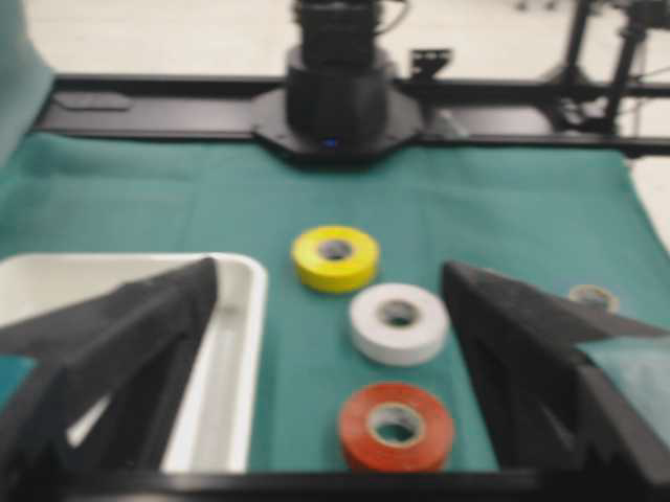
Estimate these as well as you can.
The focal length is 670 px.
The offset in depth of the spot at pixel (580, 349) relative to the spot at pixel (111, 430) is -0.032 m.
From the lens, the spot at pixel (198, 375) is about 0.500 m away.
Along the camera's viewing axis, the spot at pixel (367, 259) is 0.586 m out.
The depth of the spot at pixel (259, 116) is 0.813 m.
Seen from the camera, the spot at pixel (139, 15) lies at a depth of 3.363 m.
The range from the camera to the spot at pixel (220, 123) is 0.845 m.
